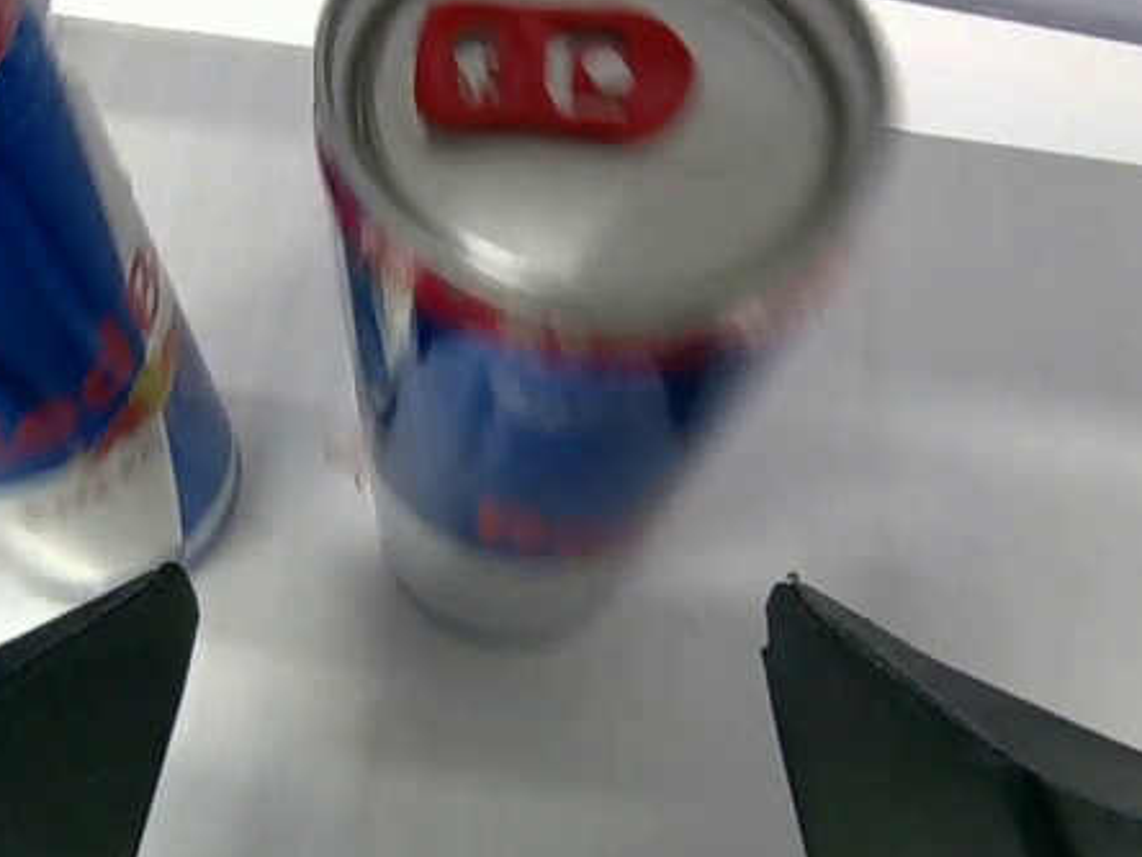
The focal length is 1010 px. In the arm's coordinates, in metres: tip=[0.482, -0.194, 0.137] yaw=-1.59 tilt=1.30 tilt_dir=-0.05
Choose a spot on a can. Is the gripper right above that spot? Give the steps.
Can: at (603, 88)
Spot straight below the gripper: (475, 599)
Gap right in the image: about 0.005 m
Gap up in the image: about 0.023 m
Image right, in the arm's axes = (cos(yaw), sin(yaw)) = (cos(-1.59), sin(-1.59)) = (-0.019, -1.000)
Image up, in the arm's axes = (-sin(yaw), cos(yaw)) = (1.000, -0.019)
Move = gap right * image right + gap up * image up = 0.005 * (-0.019, -1.000) + 0.023 * (1.000, -0.019) = (0.023, -0.005) m
New position = tip + move = (0.482, -0.194) + (0.023, -0.005) = (0.505, -0.199) m
Length of the move = sqrt(0.023^2 + (-0.005)^2) = 0.024 m
Lined up (within 0.02 m)? 0.024 >= 0.02, so no
